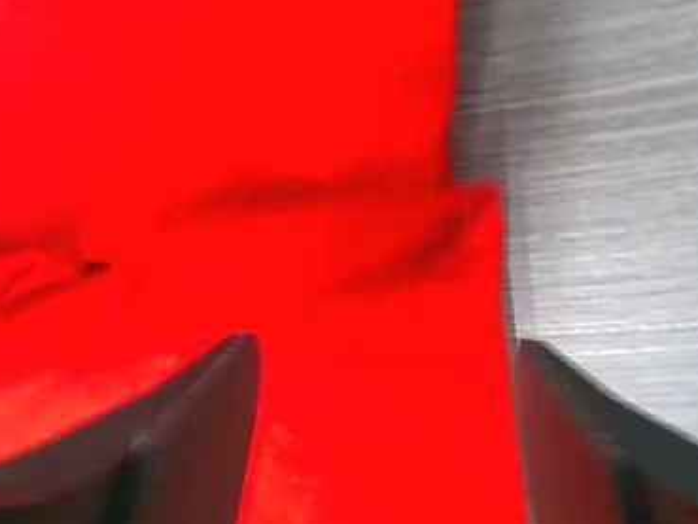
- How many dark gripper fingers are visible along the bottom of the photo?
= Two
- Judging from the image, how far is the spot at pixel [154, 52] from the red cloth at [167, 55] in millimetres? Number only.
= 4
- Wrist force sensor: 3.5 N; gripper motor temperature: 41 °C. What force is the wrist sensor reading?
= The wrist force sensor is reading 3.5 N.
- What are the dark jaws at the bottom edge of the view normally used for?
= They are used for grasping and holding objects.
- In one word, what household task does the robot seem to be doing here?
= Folding
